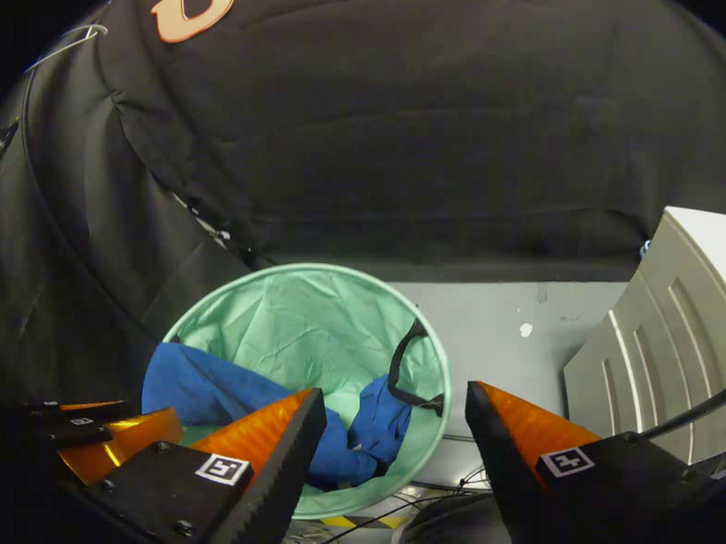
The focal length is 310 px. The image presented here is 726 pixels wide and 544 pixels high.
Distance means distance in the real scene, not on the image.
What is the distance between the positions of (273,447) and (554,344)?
1.155 meters

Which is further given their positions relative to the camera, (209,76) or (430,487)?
(430,487)

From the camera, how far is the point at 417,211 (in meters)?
0.896

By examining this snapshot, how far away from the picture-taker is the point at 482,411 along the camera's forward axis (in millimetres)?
126

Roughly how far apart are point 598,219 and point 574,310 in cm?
45.6

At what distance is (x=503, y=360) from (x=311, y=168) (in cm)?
97.6

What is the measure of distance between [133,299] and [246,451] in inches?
37.00

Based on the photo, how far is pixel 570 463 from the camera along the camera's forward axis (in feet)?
0.199

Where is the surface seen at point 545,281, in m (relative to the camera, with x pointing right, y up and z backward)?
(0.800, -0.049, -1.137)

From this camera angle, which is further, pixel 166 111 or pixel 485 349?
pixel 485 349

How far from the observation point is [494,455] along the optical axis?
0.098 meters

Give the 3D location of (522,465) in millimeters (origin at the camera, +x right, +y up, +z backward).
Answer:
(56, -81, -75)

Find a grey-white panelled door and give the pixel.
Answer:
[671,337]

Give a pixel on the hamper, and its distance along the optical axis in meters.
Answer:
[292, 319], 0.499 meters

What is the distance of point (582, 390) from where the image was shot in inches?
22.48

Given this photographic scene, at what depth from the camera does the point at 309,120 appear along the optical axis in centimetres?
66.5

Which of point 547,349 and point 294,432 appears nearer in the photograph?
point 294,432

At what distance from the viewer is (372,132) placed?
2.263 ft

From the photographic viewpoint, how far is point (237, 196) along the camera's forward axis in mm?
882

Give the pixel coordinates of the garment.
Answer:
(209,391)
